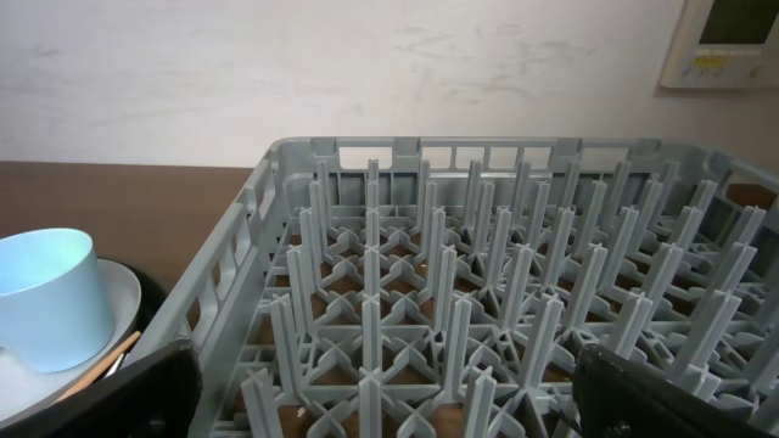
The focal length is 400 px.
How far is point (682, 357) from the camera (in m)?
0.272
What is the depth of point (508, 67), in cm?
54.8
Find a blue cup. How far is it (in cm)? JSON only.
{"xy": [55, 302], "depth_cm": 24.9}
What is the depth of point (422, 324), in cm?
31.4
